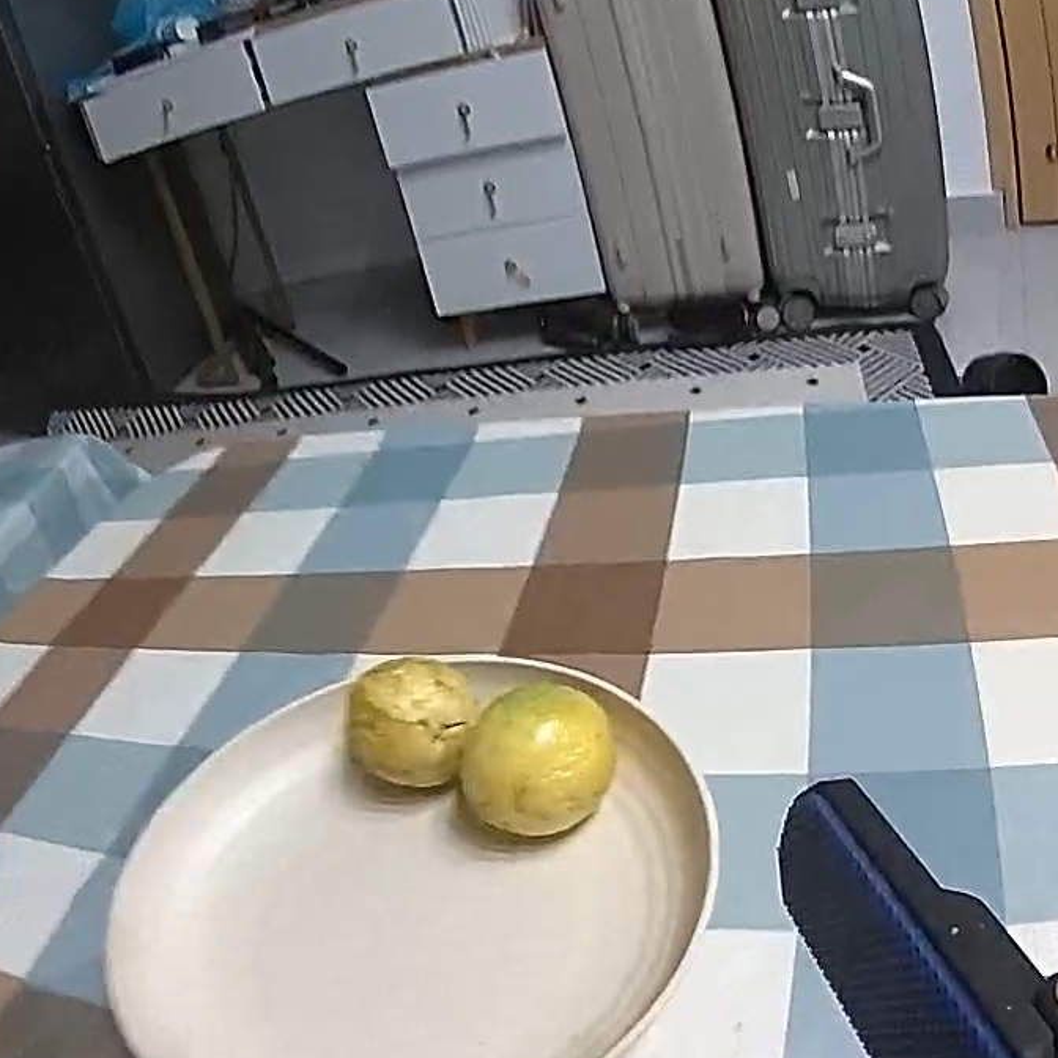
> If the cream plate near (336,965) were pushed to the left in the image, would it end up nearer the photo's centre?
no
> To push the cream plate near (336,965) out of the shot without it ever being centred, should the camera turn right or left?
right
